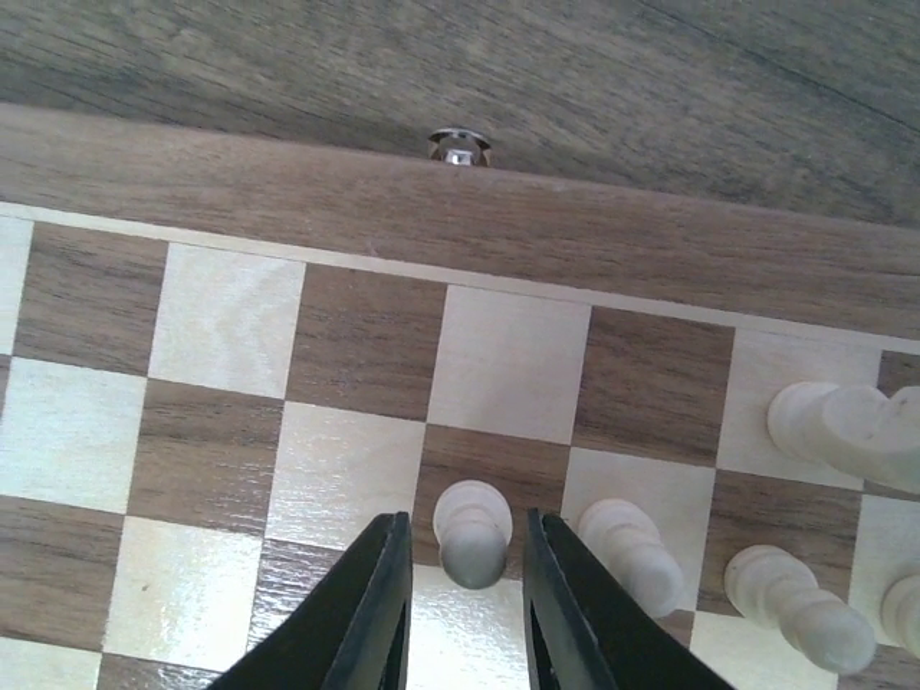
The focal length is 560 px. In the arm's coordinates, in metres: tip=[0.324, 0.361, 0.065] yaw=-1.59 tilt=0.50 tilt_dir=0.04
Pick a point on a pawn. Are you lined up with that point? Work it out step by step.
Pawn: at (470, 521)
Where the gripper would land: (466, 543)
Offset right in the picture: about 0.001 m
Offset up in the picture: about 0.003 m
Picture right, in the arm's axes = (cos(yaw), sin(yaw)) = (cos(-1.59), sin(-1.59)) = (-0.019, -1.000)
Picture up, in the arm's axes = (-sin(yaw), cos(yaw)) = (1.000, -0.019)
Move = offset right * picture right + offset up * picture up = 0.001 * (-0.019, -1.000) + 0.003 * (1.000, -0.019) = (0.003, -0.001) m
Target = tip + move = (0.324, 0.361) + (0.003, -0.001) = (0.327, 0.360) m
Distance to move = sqrt(0.003^2 + (-0.001)^2) = 0.003 m
Lined up (within 0.02 m)? 0.003 < 0.02, so yes
